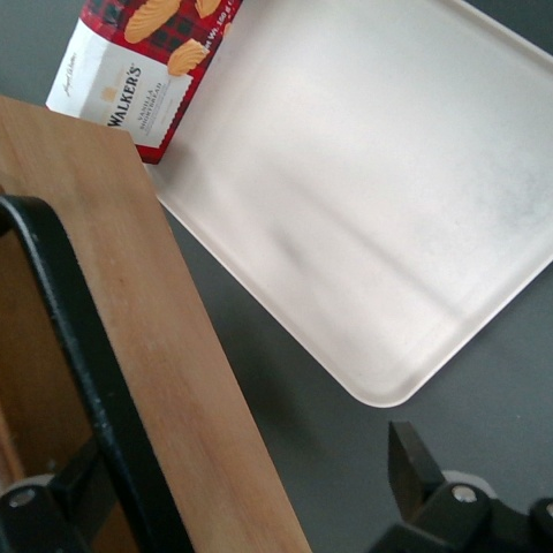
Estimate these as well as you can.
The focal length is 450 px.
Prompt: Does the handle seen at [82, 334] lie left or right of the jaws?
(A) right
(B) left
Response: (B)

